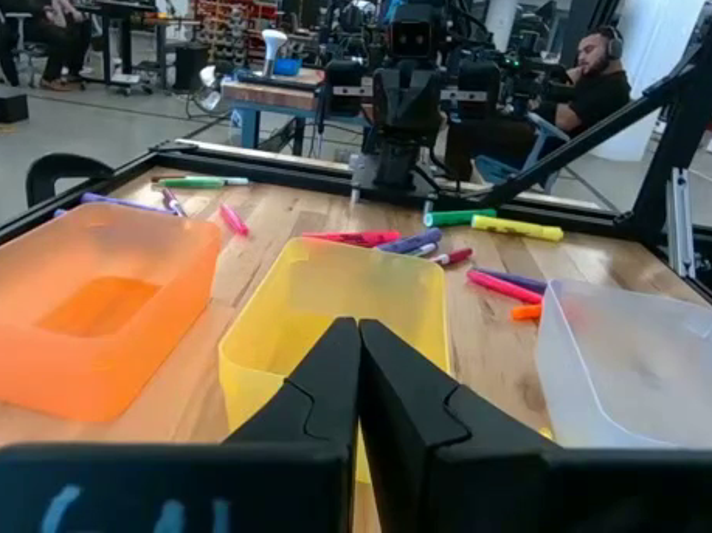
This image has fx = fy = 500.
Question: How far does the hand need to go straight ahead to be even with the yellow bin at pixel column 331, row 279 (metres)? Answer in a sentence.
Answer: Projected onto the approach axis, the distance from the fingertips to the yellow bin at pixel column 331, row 279 comes to 0.300 m.

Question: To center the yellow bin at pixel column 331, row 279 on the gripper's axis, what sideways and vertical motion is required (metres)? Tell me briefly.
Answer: Move the gripper 0.001 m left and 0.107 m down.

